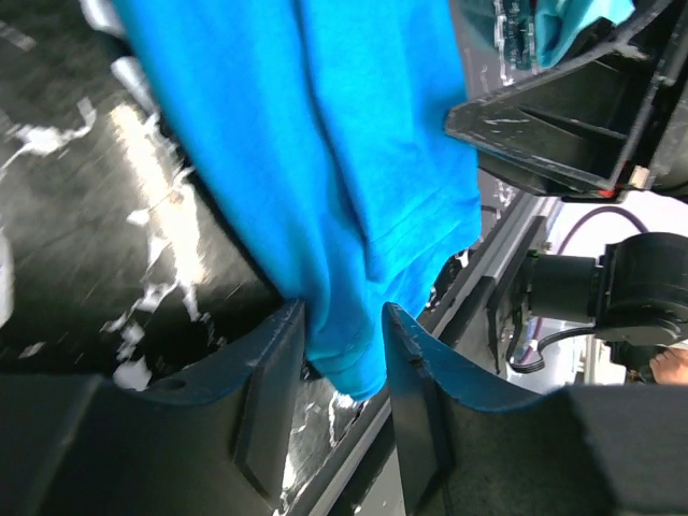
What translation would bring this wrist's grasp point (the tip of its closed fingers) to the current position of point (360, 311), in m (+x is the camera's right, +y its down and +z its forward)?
(0.008, -0.001, 0.008)

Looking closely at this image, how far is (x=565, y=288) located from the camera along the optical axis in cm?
37.4

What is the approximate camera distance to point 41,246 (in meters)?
0.087

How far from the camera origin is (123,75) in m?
0.097

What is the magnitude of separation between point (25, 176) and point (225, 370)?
56 mm

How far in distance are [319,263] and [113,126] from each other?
0.241 feet

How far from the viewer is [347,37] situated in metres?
0.145

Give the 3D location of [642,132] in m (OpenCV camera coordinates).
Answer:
(0.140, -0.061, 0.195)

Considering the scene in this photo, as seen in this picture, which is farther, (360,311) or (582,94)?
(582,94)

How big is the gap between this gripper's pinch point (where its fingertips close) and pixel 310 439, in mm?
56

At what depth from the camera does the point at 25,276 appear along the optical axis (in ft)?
0.279

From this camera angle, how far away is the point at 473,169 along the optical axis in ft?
0.694

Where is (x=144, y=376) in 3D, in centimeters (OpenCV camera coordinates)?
(-5.2, 3.0, 10.8)

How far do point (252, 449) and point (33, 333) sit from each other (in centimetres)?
5.3

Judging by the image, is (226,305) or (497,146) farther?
(497,146)

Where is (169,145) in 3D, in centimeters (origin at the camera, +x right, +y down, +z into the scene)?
(-4.6, -3.0, 10.8)

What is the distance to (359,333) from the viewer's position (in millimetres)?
158

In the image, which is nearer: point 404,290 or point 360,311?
point 360,311

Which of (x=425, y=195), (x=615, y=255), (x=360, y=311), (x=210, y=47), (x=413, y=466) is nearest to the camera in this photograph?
(x=413, y=466)

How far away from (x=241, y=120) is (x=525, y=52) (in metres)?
0.367

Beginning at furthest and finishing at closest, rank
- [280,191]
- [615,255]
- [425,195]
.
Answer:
[615,255] > [425,195] > [280,191]

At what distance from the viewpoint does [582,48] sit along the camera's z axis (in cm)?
22.8

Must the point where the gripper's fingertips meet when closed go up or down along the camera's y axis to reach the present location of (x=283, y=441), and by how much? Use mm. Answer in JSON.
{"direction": "down", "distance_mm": 31}

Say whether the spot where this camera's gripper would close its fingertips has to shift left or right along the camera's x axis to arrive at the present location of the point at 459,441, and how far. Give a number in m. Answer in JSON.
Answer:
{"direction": "right", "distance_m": 0.017}

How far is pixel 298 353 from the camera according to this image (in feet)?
0.471

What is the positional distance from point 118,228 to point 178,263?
19 mm

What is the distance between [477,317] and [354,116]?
0.730 feet
